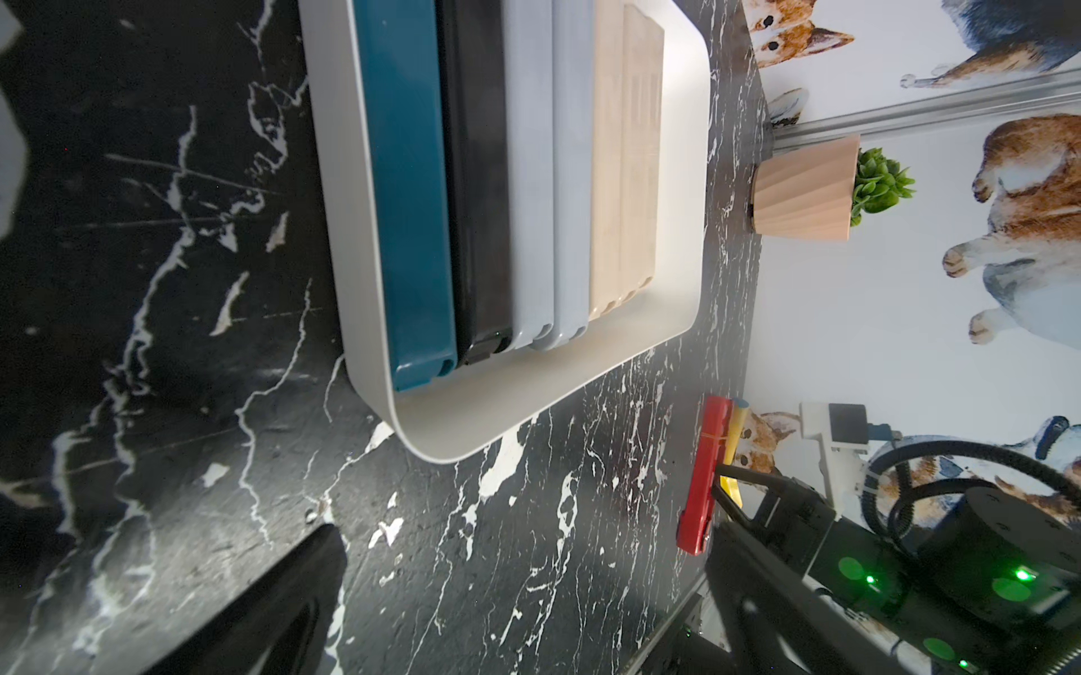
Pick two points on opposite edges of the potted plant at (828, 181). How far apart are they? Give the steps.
Physical size ≈ 12.7 cm
Opposite edges: (819, 144), (842, 240)
Apparent size = sqrt((842 - 819)^2 + (240 - 144)^2) = 99 px
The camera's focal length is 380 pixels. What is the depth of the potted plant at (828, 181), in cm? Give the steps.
Distance = focal length * physical size / apparent size = 380 * 12.7 / 99 = 48.7 cm
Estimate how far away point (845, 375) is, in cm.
61.6
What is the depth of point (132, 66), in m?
0.088
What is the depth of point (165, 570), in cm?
10.0
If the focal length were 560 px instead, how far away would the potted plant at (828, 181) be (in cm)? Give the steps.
Distance = focal length * physical size / apparent size = 560 * 12.7 / 99 = 71.8 cm
